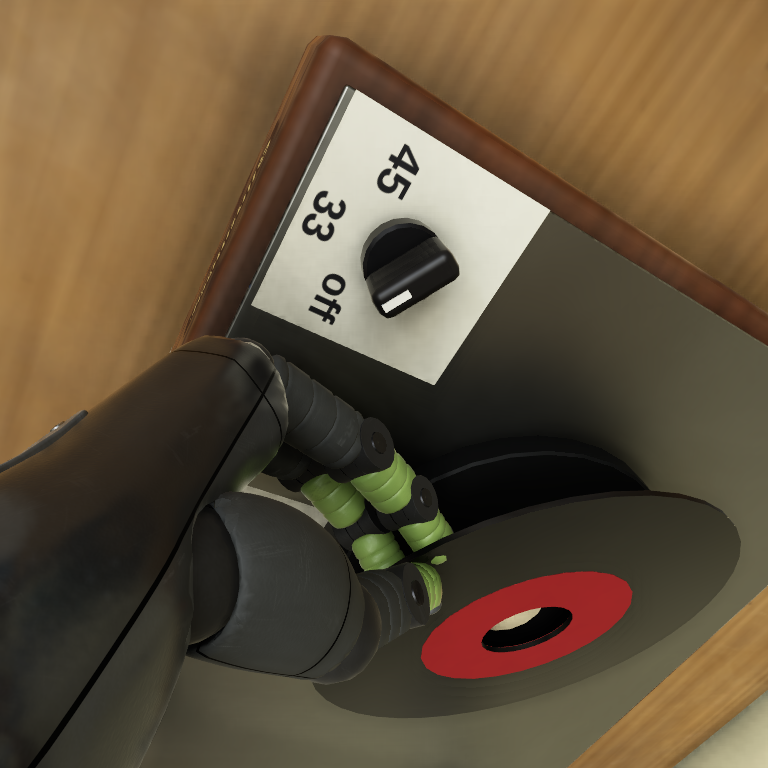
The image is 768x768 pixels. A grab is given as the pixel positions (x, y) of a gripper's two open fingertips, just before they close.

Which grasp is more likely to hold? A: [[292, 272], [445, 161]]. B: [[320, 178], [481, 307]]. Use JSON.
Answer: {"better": "B", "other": "slips"}

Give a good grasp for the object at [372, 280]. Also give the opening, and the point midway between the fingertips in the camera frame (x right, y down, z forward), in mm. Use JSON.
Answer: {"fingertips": [[361, 195], [428, 303]], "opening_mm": 40, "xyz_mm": [4, -40, 179]}

